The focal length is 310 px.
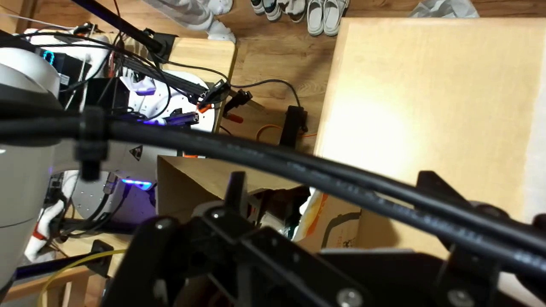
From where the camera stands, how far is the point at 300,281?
0.075 m

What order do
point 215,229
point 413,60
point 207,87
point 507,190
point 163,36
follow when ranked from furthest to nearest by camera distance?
point 163,36 → point 207,87 → point 413,60 → point 507,190 → point 215,229

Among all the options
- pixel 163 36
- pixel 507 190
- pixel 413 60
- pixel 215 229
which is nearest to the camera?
pixel 215 229

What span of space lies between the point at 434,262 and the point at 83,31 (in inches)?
46.70

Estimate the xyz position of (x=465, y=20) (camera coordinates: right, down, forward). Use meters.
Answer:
(0.374, -0.263, 0.615)

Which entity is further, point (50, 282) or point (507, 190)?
point (50, 282)

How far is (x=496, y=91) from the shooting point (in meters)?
0.578

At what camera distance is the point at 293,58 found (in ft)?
5.344

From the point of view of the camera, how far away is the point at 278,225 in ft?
1.706

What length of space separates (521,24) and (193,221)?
71.8cm

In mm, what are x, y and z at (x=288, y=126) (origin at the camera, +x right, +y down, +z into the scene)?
(64, -135, 1513)

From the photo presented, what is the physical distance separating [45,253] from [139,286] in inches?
44.03

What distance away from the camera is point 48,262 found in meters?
0.738

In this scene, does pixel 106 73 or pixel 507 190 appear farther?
pixel 106 73

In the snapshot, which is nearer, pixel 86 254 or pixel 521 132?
pixel 521 132

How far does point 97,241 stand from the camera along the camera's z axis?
2.884 feet

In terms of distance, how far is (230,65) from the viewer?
80.4cm

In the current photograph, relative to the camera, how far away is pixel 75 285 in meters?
1.406

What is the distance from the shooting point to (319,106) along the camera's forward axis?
5.037 feet

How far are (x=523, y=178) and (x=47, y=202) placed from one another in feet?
3.839

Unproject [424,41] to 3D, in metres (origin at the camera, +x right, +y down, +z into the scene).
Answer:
(0.305, -0.230, 0.638)

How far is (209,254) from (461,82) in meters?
0.644
